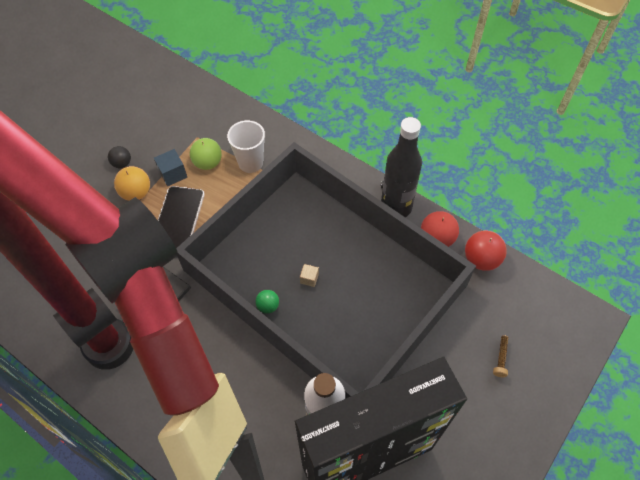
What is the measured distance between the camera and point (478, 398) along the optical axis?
99.7cm

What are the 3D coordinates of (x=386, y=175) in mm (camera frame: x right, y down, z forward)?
(114, -111, 1079)

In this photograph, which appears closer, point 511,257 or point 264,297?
point 264,297

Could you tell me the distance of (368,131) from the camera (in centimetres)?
228.8

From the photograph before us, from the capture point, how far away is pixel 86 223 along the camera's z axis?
0.484 meters

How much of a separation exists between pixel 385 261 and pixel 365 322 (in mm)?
123

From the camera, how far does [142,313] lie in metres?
0.507

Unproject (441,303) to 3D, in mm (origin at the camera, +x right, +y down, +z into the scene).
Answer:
(193, 101, 998)

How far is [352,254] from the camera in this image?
112.5 cm

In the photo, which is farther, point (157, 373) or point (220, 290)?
point (220, 290)

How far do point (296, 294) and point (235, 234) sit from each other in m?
0.166

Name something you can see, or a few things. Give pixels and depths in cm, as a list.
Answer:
- cup (247, 139): 120.9 cm
- bolt (502, 359): 101.2 cm

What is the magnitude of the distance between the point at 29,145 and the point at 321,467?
0.451 meters

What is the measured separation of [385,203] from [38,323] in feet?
2.087

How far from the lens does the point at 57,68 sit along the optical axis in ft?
4.473

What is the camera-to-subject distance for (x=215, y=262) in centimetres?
111.9

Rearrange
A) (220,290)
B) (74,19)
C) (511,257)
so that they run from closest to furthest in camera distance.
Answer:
(220,290), (511,257), (74,19)

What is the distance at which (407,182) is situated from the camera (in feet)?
3.487
